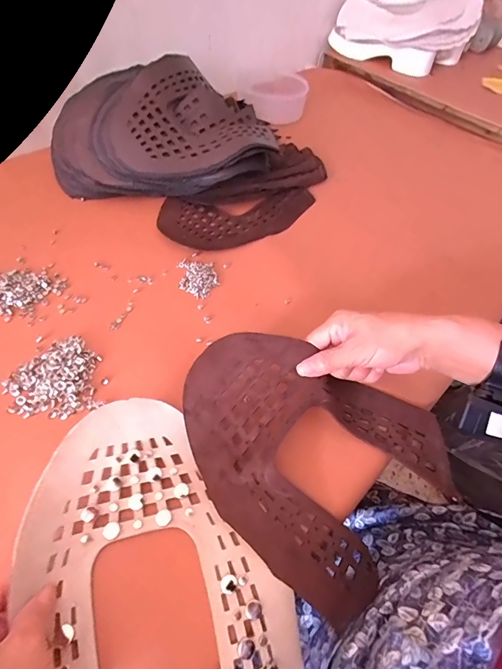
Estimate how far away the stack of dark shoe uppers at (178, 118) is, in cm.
53.7
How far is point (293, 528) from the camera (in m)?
0.318
